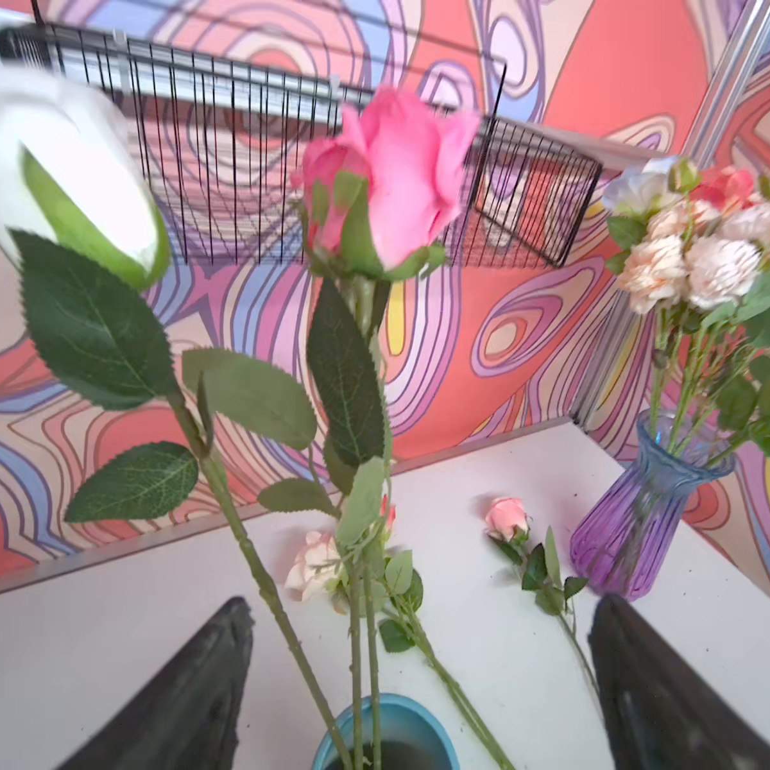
Measured from the camera, the green stem at 206,458 is 155 mm away.
Aligning the fingers with the white rose at 14,151, as seen in the wrist camera, takes a vertical move of 87 mm up.
Measured against the claw, the white rose at 14,151 lies left.
In the photo, the green stem at 206,458 is found to the left of the gripper.
